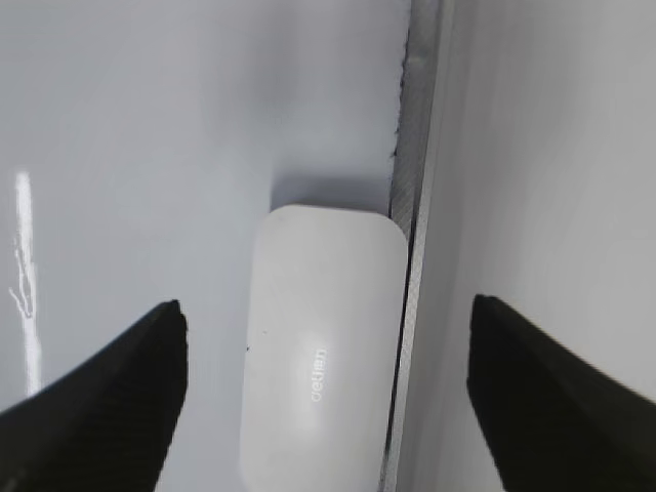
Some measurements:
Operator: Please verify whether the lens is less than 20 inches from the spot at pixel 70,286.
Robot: yep
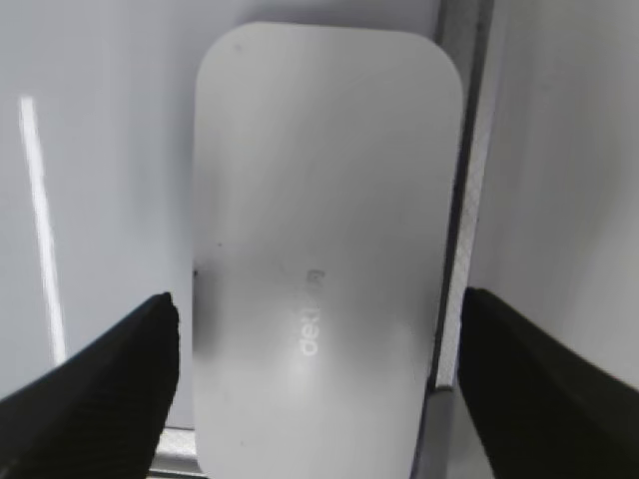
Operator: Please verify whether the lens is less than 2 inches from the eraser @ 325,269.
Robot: nope
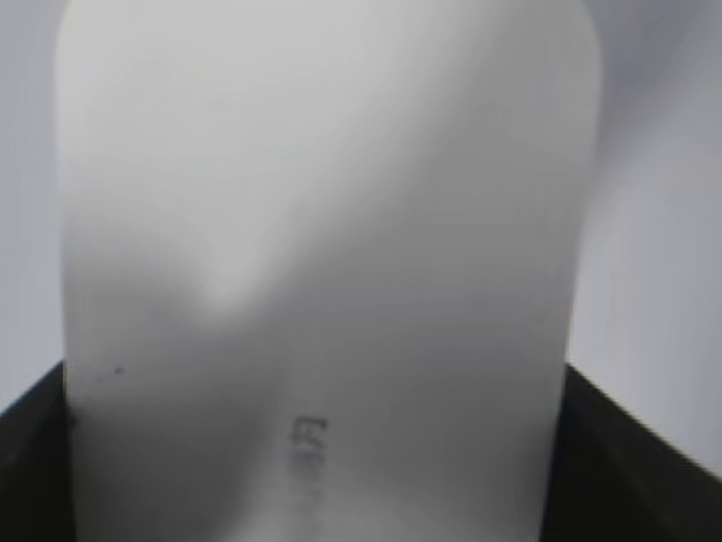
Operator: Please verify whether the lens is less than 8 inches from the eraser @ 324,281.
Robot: yep
